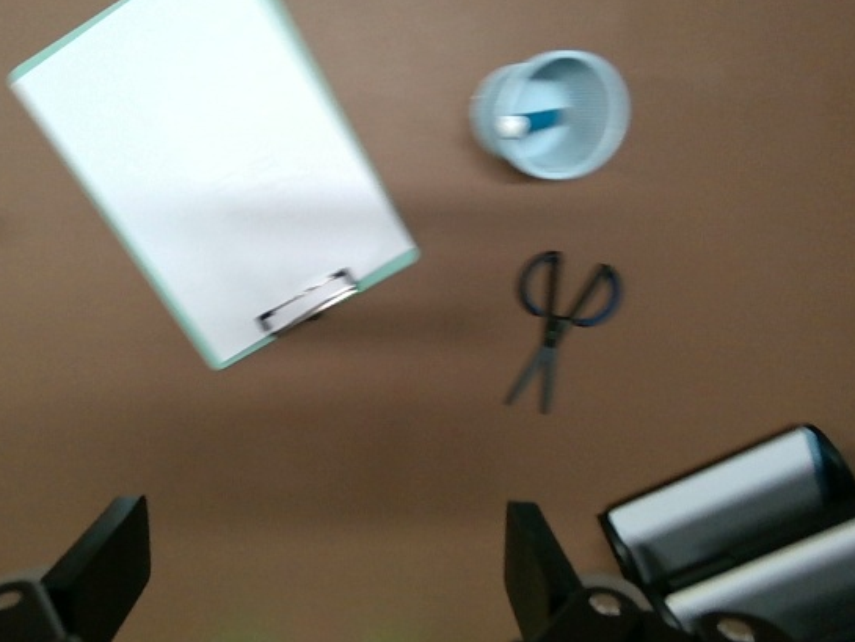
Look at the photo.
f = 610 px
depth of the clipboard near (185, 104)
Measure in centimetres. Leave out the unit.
51.1

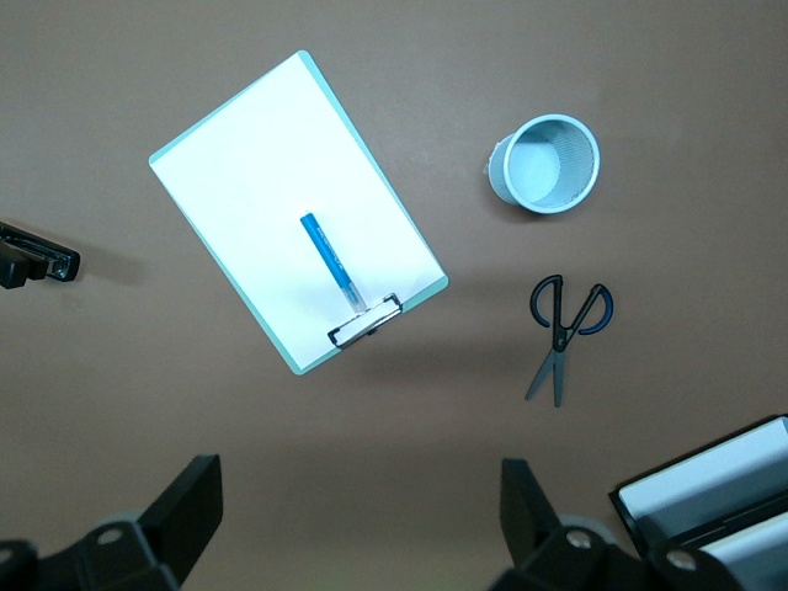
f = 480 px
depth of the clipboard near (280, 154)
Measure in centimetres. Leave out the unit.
54.1

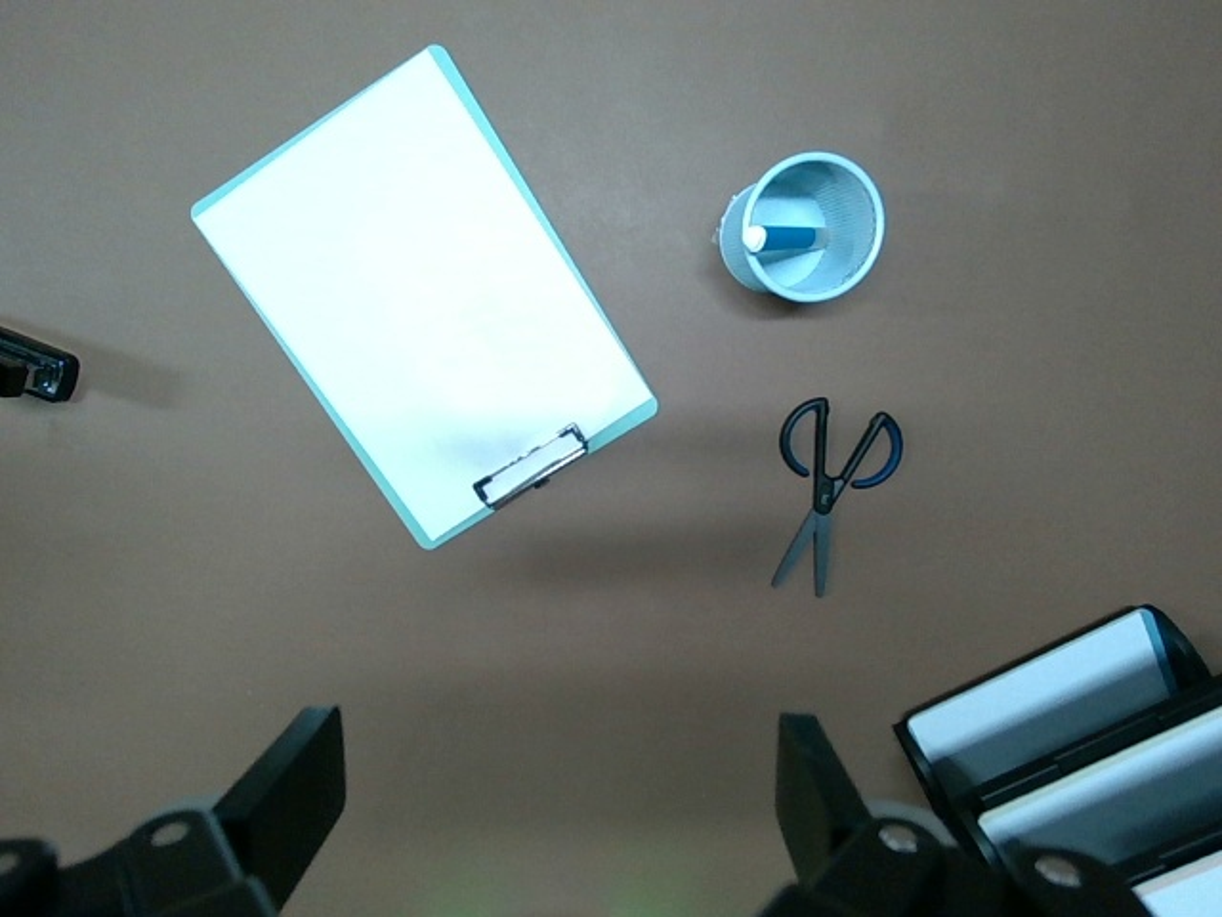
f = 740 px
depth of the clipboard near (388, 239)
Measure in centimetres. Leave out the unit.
54.6

